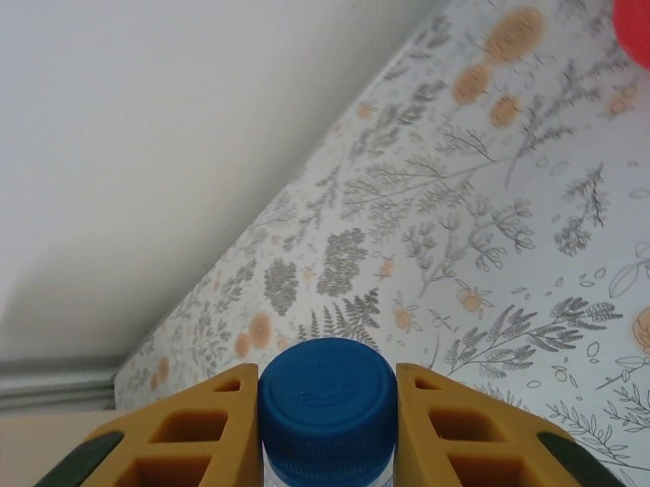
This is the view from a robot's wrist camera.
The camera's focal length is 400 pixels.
**Estimate, in the real 3D scene, the distance from point (17, 39) to point (436, 357). Answer in m. Just the number.**
0.392

**Estimate, in the real 3D scene, the distance from point (444, 41) to point (510, 198). Answer in m. Just the number.**
0.147

**Estimate, in the real 3D scene, the distance from point (278, 31) to point (569, 293). Answer in m. Just the number.**
0.313

**For this image, determine the depth of point (510, 198). Answer in m. Just the number.**
0.265

**If you measured from the camera, would point (219, 383) or point (436, 357) be closer?**
point (219, 383)

